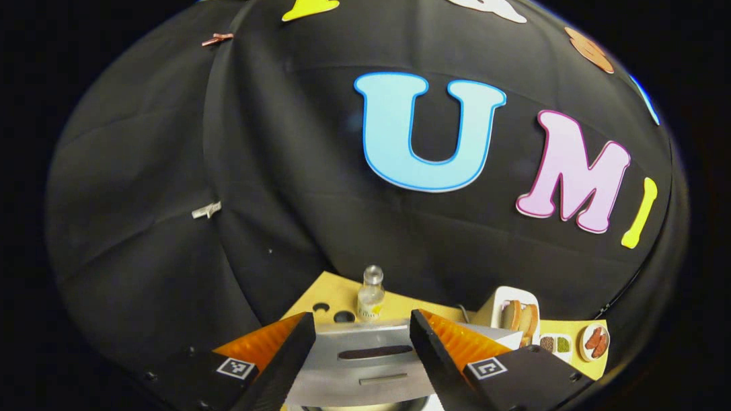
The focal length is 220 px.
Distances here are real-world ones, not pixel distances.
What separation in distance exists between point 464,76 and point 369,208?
1.394ft

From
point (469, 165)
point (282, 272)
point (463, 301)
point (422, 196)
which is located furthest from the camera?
point (282, 272)

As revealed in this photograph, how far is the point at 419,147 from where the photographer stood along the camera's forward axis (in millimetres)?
447

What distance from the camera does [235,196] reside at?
0.60 metres

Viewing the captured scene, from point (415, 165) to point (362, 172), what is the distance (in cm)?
12.7

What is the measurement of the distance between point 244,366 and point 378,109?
0.50 meters

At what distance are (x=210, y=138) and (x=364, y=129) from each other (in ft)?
1.56

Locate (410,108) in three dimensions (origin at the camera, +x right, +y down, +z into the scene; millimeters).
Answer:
(97, -238, 414)

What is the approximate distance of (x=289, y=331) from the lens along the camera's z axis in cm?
10.8

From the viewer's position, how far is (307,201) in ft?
1.83

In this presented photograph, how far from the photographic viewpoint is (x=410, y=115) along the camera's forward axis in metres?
0.42

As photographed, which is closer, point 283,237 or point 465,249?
point 465,249

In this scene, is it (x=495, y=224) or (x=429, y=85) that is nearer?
(x=429, y=85)

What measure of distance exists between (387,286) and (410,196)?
33.1 centimetres

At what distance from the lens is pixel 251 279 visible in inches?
27.90

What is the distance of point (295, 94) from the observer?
450 millimetres

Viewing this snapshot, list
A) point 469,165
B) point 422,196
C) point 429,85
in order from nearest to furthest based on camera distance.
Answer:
point 429,85 < point 469,165 < point 422,196

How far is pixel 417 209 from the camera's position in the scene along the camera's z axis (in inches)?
20.00

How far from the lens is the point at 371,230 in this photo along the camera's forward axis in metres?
0.56

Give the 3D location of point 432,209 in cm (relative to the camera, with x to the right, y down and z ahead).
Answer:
(16.1, 0.9, 49.6)

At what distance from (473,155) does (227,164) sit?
66.9 cm

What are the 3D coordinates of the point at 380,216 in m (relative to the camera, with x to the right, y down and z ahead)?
(0.037, 0.031, 0.542)

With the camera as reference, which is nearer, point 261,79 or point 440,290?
point 261,79
